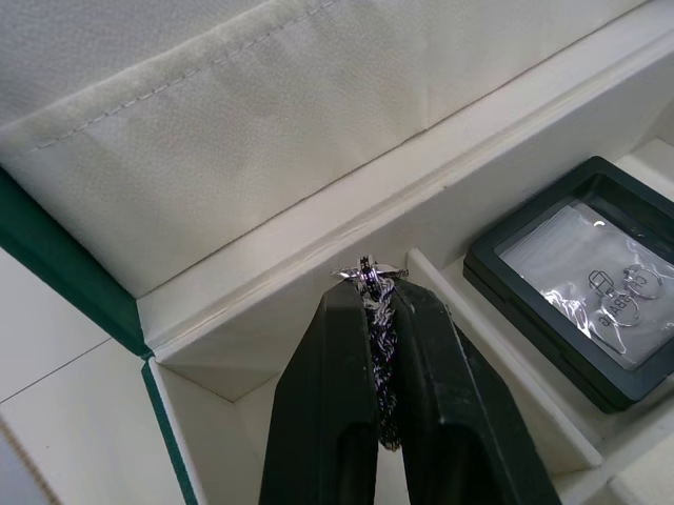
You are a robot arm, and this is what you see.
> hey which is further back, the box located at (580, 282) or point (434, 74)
The box located at (580, 282).
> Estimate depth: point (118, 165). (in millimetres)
About 94 millimetres.
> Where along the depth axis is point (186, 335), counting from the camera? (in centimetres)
About 11.6 centimetres.
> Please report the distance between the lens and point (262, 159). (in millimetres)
About 110 millimetres.
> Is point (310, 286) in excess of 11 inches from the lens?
No.
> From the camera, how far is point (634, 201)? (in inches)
About 6.1 inches.
